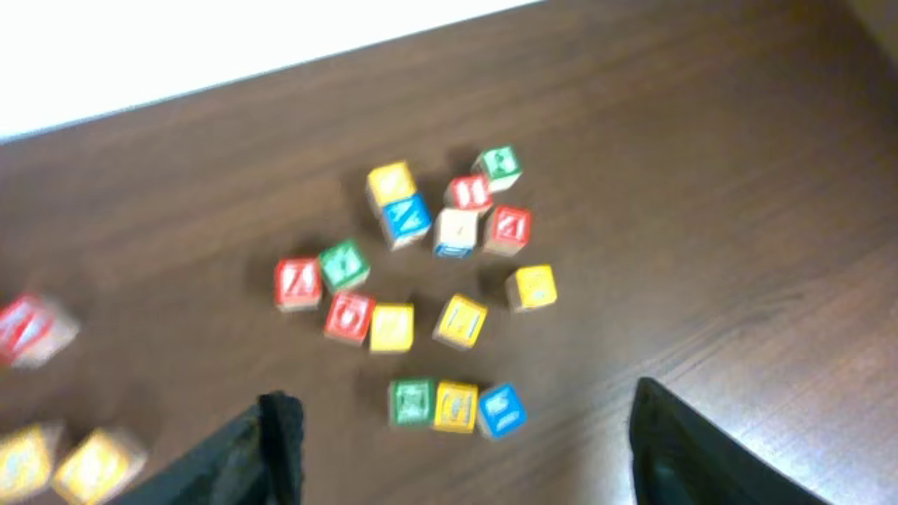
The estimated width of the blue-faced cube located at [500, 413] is 3.8 cm.
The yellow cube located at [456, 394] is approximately 3.0 cm in width.
